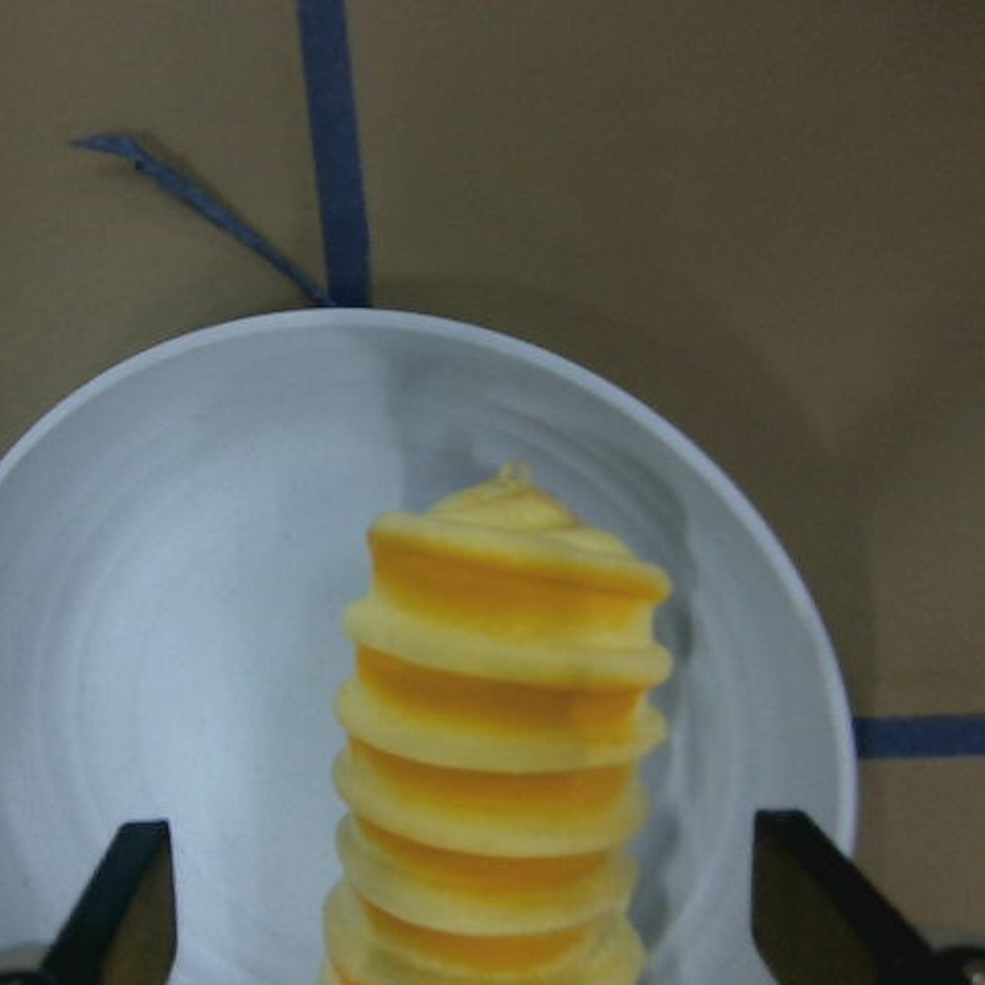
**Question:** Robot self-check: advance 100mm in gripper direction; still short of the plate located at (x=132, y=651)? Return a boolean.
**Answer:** false

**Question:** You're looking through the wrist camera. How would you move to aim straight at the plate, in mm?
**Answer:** 72mm left, 14mm up

